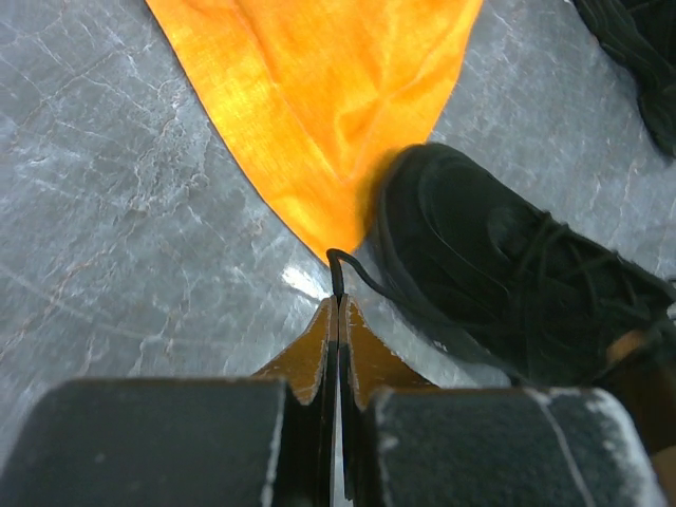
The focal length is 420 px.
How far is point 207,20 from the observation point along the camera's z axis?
9.61 inches

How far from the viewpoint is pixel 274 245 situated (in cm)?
26.2

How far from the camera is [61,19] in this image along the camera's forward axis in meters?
0.23

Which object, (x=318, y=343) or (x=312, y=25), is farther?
(x=312, y=25)

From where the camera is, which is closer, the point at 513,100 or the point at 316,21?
the point at 316,21

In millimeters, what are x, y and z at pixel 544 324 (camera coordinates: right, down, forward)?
(117, 41, 240)

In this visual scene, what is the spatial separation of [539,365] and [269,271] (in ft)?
0.58

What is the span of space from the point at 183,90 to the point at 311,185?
0.318 feet

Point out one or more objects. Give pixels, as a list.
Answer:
- thin black lace (338, 269)

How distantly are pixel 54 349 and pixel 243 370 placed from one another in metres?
0.10

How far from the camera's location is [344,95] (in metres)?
0.25

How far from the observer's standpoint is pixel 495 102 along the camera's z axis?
35.6 centimetres

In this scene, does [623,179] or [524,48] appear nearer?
[524,48]

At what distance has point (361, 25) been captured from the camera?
244 mm

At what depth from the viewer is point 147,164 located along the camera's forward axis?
0.24 metres

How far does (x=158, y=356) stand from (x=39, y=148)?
128 millimetres

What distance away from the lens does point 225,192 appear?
10.01 inches

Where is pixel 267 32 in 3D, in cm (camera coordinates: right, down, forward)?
(-4.5, -13.1, 24.2)
